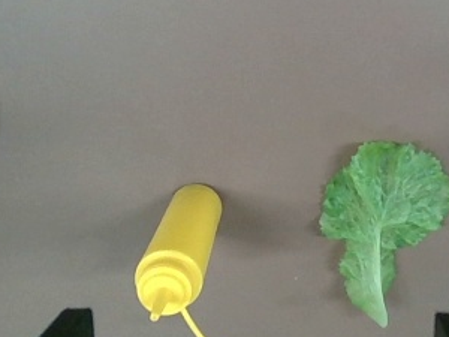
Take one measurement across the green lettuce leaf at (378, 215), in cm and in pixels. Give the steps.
Real span ≈ 14.0 cm
Endpoints: (344, 277), (417, 148)
Apparent span = √((417 − 344)² + (277 − 148)²) = 148 px
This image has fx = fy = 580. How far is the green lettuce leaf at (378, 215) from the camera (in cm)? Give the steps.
Depth = focal length × real span / apparent span = 580 × 14.0 / 148 = 54.9 cm
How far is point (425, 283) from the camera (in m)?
0.569
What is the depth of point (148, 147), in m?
0.522
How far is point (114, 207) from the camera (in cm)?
53.6
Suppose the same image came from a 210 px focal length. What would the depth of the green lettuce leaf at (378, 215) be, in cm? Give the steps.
Depth = focal length × real span / apparent span = 210 × 14.0 / 148 = 19.9 cm
